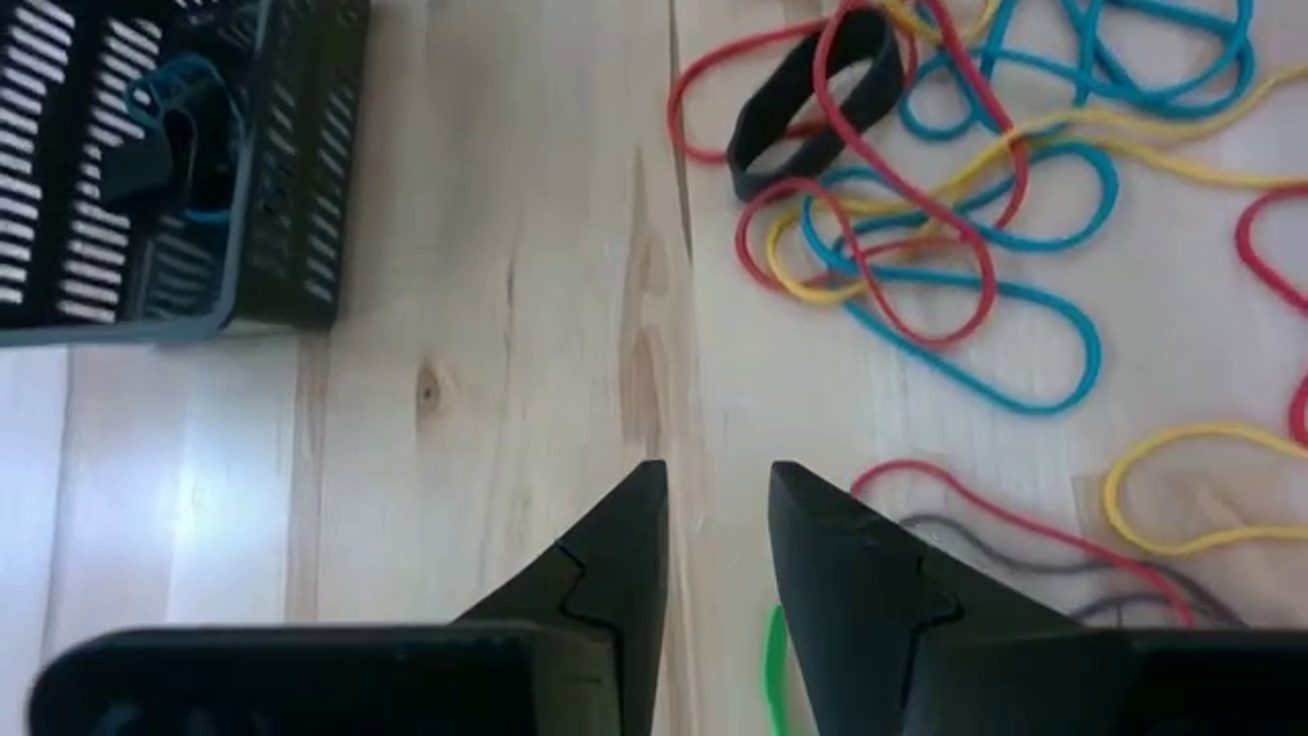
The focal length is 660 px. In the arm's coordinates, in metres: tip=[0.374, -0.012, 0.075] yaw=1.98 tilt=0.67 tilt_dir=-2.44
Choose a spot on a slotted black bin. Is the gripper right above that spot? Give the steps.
Slotted black bin: pixel (111, 277)
Going straight down, the gripper lands at: (756, 520)
Gap right in the picture ~ -0.214 m
Gap up in the picture ~ 0.083 m
Picture right, in the arm's axes = (cos(yaw), sin(yaw)) = (cos(1.98), sin(1.98)) = (-0.398, 0.917)
Picture up, in the arm's axes = (-sin(yaw), cos(yaw)) = (-0.917, -0.398)
Move = gap right * picture right + gap up * picture up = -0.214 * (-0.398, 0.917) + 0.083 * (-0.917, -0.398) = (0.009, -0.229) m
Target = tip + move = (0.374, -0.012) + (0.009, -0.229) = (0.383, -0.241) m
Length of the move = sqrt(0.009**2 + (-0.229)**2) = 0.229 m
Lined up (within 0.02 m)? 0.229 >= 0.02, so no
